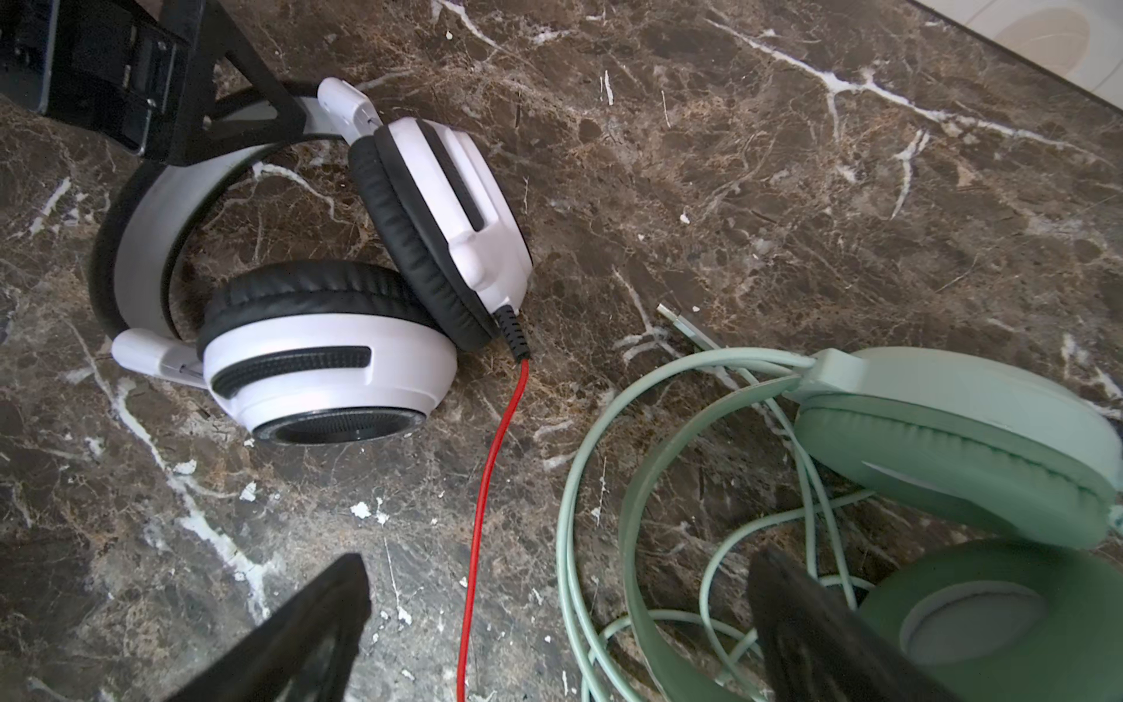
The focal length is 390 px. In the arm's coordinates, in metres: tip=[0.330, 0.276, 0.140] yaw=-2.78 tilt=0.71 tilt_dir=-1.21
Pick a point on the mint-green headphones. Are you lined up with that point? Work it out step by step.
Mint-green headphones: pixel (972, 437)
Where the gripper would land, going straight down: (556, 510)
Gap right in the image: about 0.146 m
Gap up in the image: about 0.029 m
Image right, in the arm's axes = (cos(yaw), sin(yaw)) = (cos(-2.78), sin(-2.78)) = (-0.935, -0.354)
Image up, in the arm's axes = (-sin(yaw), cos(yaw)) = (0.354, -0.935)
Move = gap right * image right + gap up * image up = 0.146 * (-0.935, -0.354) + 0.029 * (0.354, -0.935) = (-0.126, -0.079) m
Goal = tip + move = (0.330, 0.276) + (-0.126, -0.079) = (0.204, 0.197) m
Length of the move = sqrt((-0.126)^2 + (-0.079)^2) = 0.149 m
Lined up (within 0.02 m)? 0.149 >= 0.02, so no
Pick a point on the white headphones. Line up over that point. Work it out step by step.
White headphones: pixel (340, 347)
Where the gripper would land, going straight down: (556, 510)
Gap right in the image: about -0.079 m
Gap up in the image: about 0.062 m
Image right, in the arm's axes = (cos(yaw), sin(yaw)) = (cos(-2.78), sin(-2.78)) = (-0.935, -0.354)
Image up, in the arm's axes = (-sin(yaw), cos(yaw)) = (0.354, -0.935)
Move = gap right * image right + gap up * image up = -0.079 * (-0.935, -0.354) + 0.062 * (0.354, -0.935) = (0.096, -0.030) m
Goal = tip + move = (0.330, 0.276) + (0.096, -0.030) = (0.426, 0.246) m
Length of the move = sqrt(0.096^2 + (-0.030)^2) = 0.101 m
Already lined up (within 0.02 m)? 0.101 >= 0.02, so no
